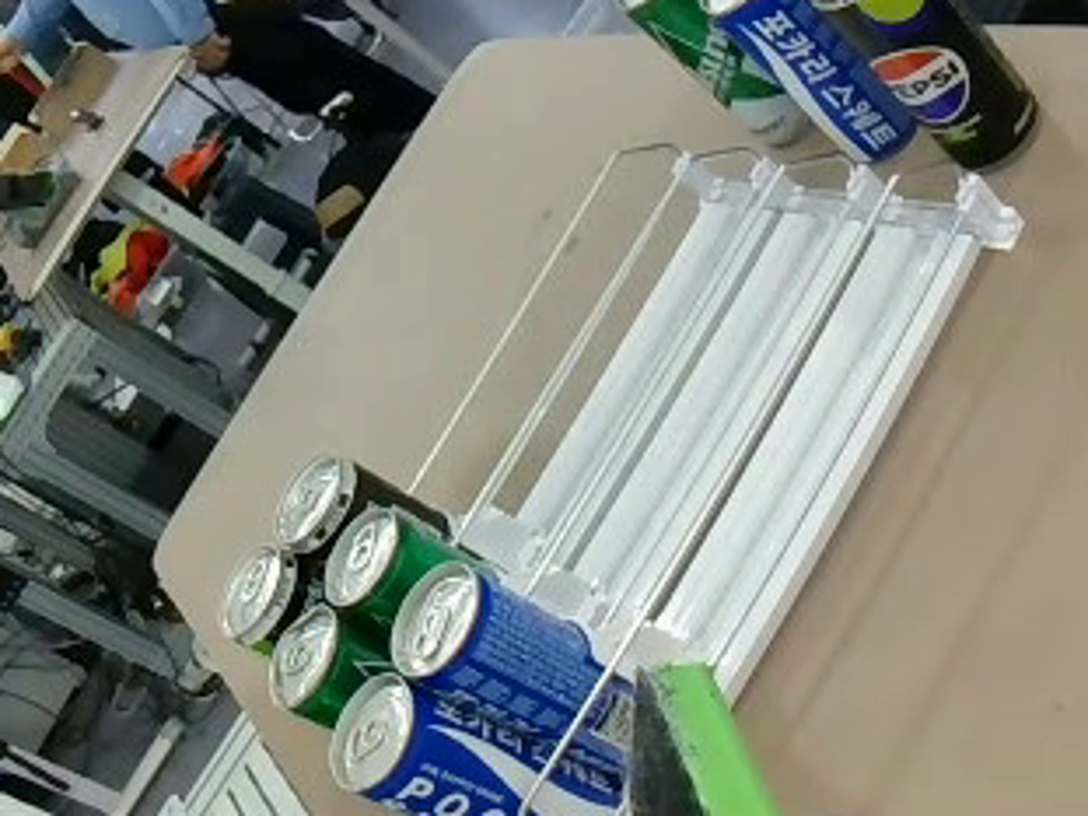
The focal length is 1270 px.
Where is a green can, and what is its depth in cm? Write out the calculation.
Position in the image: (320, 663)
Opposite edges: (280, 705), (354, 635)
Size in the image = √((354 − 280)² + (705 − 635)²) = 102 px
Physical size ≈ 4.9 cm
Distance = focal length × physical size / size in the image = 1270 × 4.9 / 102 = 61.0 cm
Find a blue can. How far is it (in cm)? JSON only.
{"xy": [428, 758], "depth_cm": 49.8}
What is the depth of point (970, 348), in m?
0.543
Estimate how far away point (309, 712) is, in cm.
57.0
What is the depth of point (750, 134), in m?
0.763
